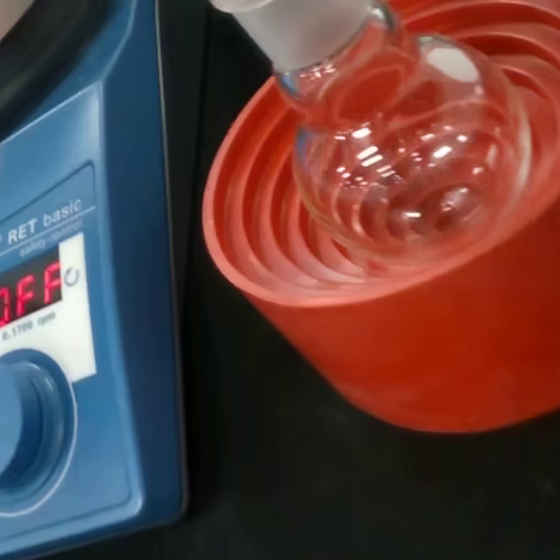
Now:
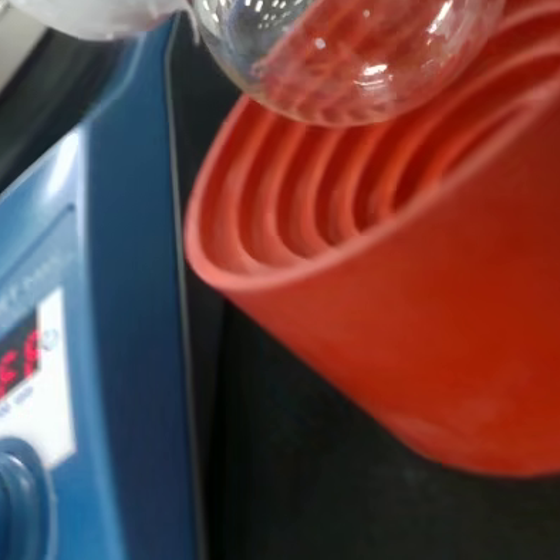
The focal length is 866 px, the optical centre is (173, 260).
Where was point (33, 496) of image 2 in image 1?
[57, 399]
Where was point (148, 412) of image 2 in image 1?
[150, 347]
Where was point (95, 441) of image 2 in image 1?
[117, 371]
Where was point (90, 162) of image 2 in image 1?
[105, 124]
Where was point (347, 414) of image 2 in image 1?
[293, 359]
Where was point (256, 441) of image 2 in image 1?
[217, 364]
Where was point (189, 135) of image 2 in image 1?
[172, 85]
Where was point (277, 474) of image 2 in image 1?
[235, 394]
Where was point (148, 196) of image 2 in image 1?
[146, 153]
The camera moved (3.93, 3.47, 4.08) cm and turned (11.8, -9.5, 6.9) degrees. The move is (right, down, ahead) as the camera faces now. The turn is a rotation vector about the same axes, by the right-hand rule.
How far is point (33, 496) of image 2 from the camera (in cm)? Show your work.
In image 1: (57, 399)
Lens distortion: small
Corrected for the turn = (57, 399) rotated by (-11.8, 9.5, -6.9) degrees = (229, 594)
Shift in x = 229 - 33 = 196 px
Pixels from centre = 229 - 173 = 56 px
Depth = (focal length × move right - pixels from centre × move ahead) / shift = (866 × 3.93 - 56 × 4.08) / 196 = (3403.38 - 228.48) / 196 = 3174.9 / 196 = 16.2 cm
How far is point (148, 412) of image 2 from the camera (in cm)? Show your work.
In image 1: (150, 347)
Lens distortion: small
Corrected for the turn = (150, 347) rotated by (-11.8, 9.5, -6.9) degrees = (319, 529)
Shift in x = 319 - 148 = 171 px
Pixels from centre = 319 - 173 = 146 px
Depth = (focal length × move right - pixels from centre × move ahead) / shift = (866 × 3.93 - 146 × 4.08) / 171 = (3403.38 - 595.68) / 171 = 2807.7 / 171 = 16.4 cm
